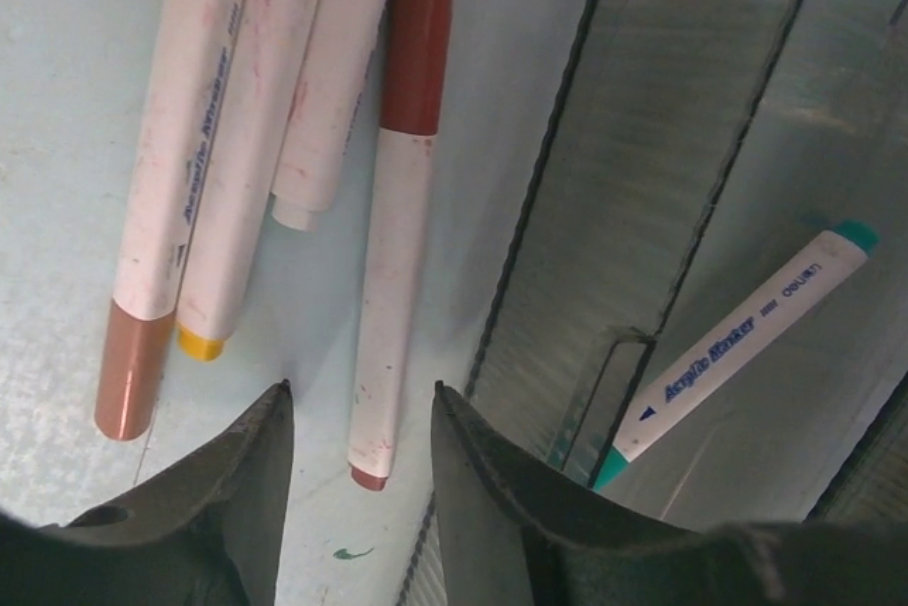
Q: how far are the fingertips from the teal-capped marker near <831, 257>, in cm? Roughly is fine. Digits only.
14
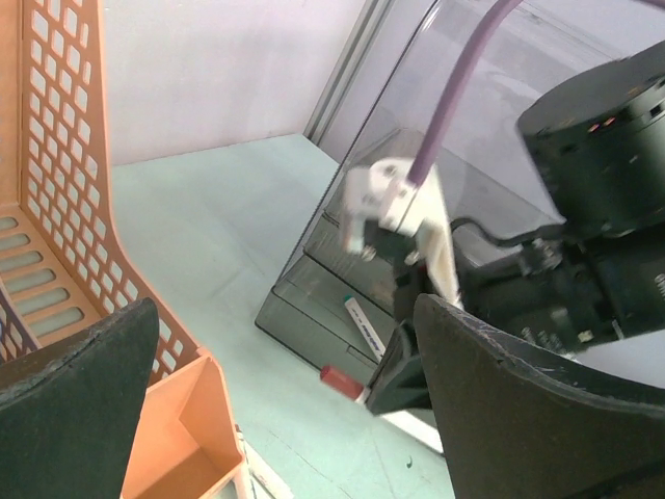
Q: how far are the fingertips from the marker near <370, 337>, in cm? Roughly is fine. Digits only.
33
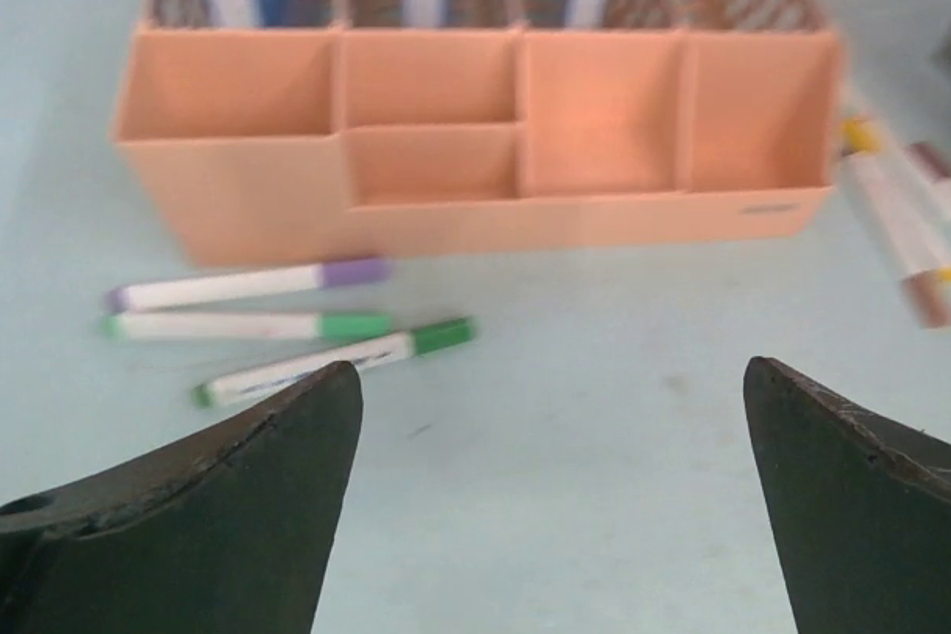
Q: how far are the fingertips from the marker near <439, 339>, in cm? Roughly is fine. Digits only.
17
